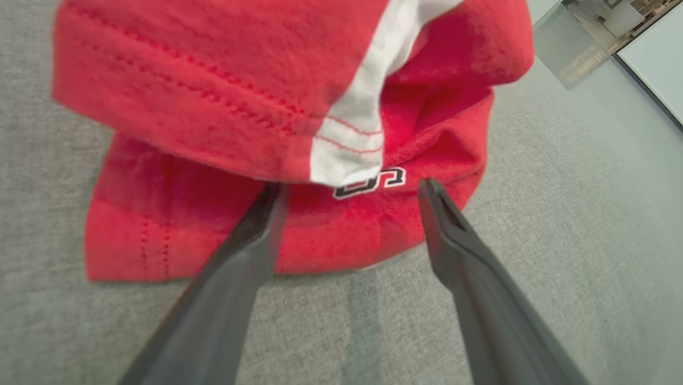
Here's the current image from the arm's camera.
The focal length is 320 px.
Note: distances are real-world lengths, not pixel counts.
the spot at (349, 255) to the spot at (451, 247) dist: 0.040 m
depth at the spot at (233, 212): 0.096 m
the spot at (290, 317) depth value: 0.106 m
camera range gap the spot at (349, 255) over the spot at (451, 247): 0.031 m
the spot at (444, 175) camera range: 0.120 m
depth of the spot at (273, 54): 0.059 m
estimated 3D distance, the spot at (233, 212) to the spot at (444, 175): 0.075 m
